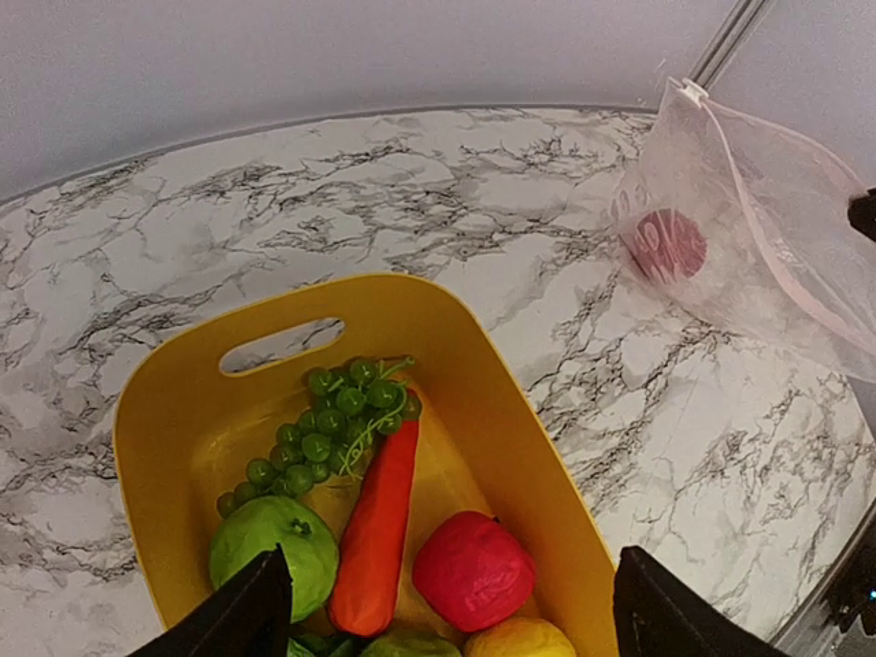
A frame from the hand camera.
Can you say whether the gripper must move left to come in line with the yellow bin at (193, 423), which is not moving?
Yes.
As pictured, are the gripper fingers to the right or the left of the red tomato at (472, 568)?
left
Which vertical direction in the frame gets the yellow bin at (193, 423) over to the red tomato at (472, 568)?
down
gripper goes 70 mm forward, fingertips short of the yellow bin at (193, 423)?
Yes.
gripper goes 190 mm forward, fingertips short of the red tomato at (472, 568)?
No.
